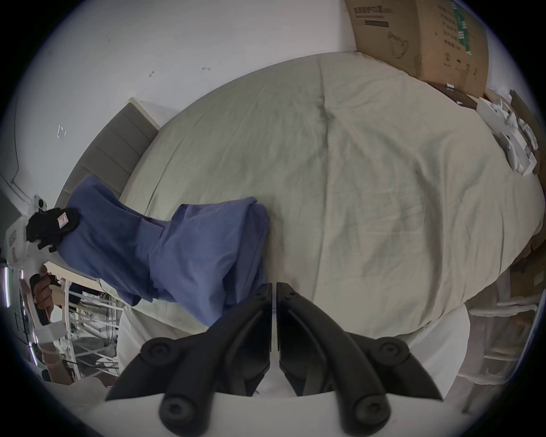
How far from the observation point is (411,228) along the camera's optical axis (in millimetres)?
144

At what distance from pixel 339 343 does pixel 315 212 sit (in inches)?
6.43

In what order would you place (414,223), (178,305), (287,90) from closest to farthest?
(414,223) < (178,305) < (287,90)

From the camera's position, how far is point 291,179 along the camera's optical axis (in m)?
0.23

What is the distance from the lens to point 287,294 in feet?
0.29

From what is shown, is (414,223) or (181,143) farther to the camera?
(181,143)

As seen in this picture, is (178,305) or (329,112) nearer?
(178,305)

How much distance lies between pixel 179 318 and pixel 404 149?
44.7 cm

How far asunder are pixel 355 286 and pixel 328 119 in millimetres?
289

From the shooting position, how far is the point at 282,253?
7.48 inches

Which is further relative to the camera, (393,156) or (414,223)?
(393,156)

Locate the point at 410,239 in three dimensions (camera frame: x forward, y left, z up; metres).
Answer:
(0.140, -0.156, -0.024)

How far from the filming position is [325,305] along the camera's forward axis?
14.8cm

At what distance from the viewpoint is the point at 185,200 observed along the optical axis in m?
0.31

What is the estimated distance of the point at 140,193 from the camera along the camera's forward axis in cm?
45.7

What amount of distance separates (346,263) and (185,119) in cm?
92.5

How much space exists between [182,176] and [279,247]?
0.32 m

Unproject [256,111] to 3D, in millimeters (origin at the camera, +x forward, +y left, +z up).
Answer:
(373, 43, 287)

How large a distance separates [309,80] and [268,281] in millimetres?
575

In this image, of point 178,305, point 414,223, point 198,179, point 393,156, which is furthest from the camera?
point 198,179

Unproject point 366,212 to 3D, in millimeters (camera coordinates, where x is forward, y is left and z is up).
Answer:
(173, -113, 8)

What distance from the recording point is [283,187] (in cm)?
23.1

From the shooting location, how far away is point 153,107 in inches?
31.25
